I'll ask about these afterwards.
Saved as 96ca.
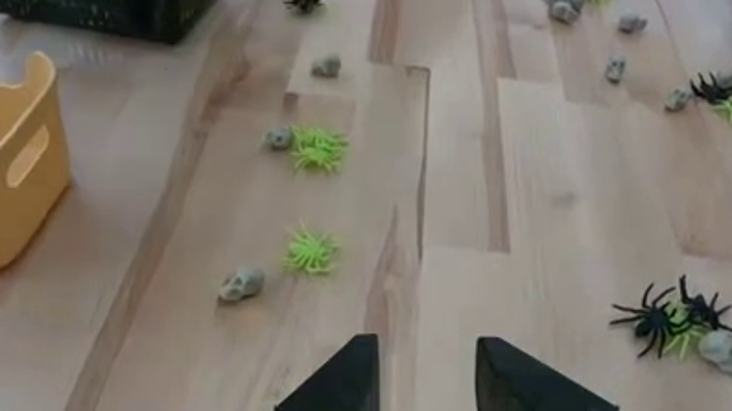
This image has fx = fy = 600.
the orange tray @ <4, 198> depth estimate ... 10 inches
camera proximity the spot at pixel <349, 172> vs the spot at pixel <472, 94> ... The spot at pixel <349, 172>
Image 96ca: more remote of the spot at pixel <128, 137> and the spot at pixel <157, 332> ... The spot at pixel <128, 137>
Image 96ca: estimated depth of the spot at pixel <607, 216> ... 12 inches
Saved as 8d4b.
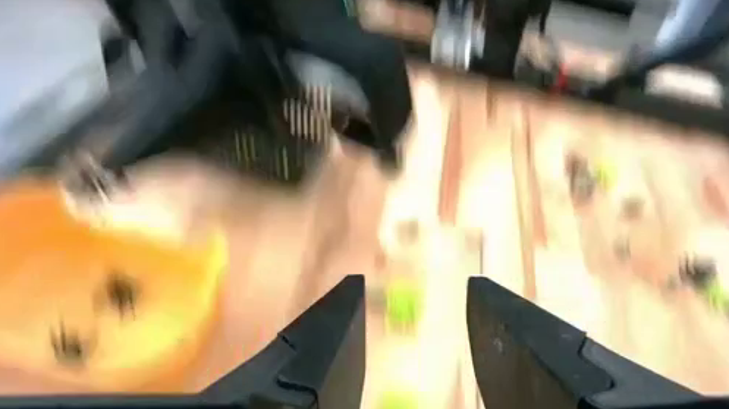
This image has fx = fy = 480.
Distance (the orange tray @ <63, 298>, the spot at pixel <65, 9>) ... 103 inches
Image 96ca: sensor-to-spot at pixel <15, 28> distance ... 16 inches
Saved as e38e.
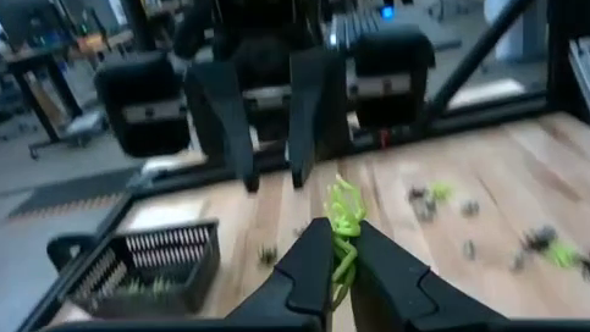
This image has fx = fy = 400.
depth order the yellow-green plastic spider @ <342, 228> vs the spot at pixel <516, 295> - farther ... The spot at pixel <516, 295>
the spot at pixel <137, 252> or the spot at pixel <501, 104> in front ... The spot at pixel <137, 252>
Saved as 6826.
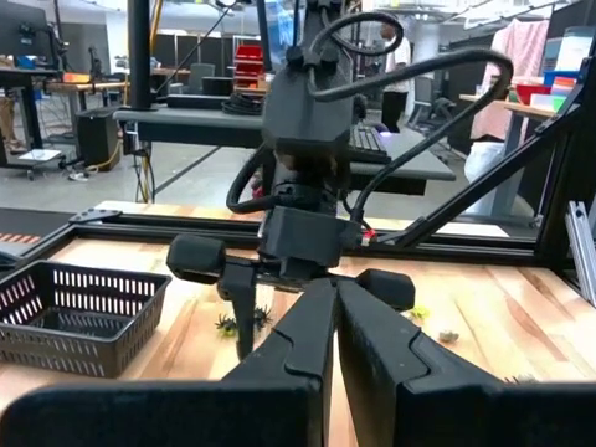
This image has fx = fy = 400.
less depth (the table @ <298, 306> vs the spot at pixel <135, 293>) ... The table @ <298, 306>
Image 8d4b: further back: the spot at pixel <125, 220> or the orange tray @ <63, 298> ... The spot at pixel <125, 220>
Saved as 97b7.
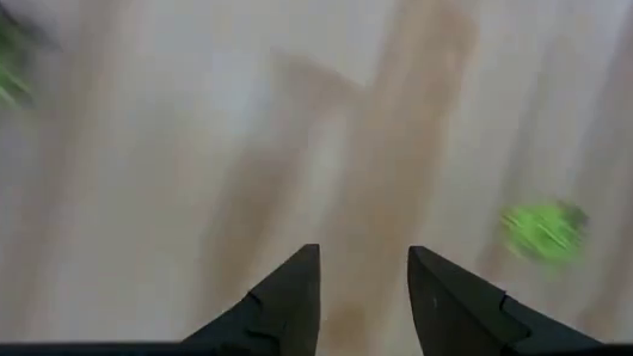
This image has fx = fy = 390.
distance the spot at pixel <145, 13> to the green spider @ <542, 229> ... 8 inches
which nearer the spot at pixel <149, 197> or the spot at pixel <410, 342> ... The spot at pixel <149, 197>
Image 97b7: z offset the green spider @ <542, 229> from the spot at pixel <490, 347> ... 5 inches
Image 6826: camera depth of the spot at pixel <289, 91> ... 10 inches
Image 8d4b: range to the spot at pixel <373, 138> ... 8 inches
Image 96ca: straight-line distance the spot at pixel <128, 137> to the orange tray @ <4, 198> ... 4 inches
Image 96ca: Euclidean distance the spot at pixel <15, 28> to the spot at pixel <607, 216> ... 15 inches
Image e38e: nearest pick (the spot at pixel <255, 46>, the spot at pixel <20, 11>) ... The spot at pixel <255, 46>
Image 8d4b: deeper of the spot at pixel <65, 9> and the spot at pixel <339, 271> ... The spot at pixel <65, 9>
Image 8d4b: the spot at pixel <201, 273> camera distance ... 12 inches
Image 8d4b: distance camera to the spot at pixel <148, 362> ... 9 inches
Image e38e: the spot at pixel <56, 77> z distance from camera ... 162 inches
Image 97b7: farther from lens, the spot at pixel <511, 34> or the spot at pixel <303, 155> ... The spot at pixel <511, 34>
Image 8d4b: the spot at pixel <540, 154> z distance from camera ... 20 inches
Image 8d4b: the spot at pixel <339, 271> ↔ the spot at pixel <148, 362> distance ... 6 inches
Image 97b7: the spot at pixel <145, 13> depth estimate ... 5 inches
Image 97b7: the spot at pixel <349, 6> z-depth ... 6 inches
